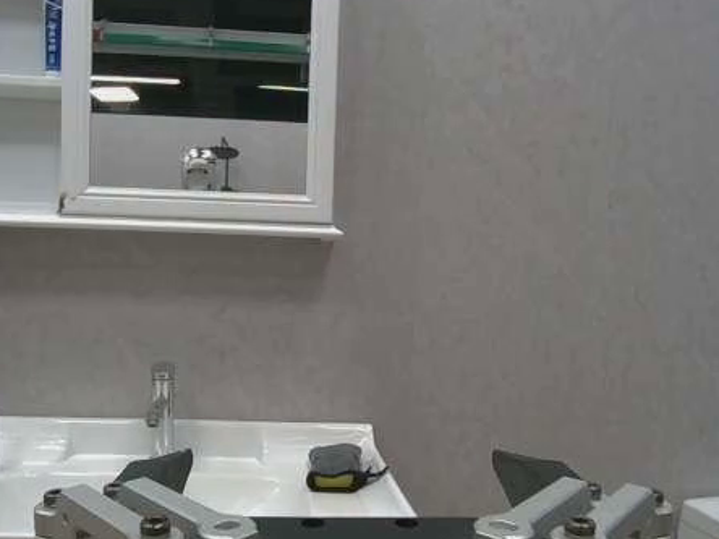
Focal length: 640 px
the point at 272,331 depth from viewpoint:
125 cm
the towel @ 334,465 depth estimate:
106 cm
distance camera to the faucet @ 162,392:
113 cm
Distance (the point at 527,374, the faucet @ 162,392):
73 cm
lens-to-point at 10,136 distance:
118 cm
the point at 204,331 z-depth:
123 cm
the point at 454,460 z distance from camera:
130 cm
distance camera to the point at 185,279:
123 cm
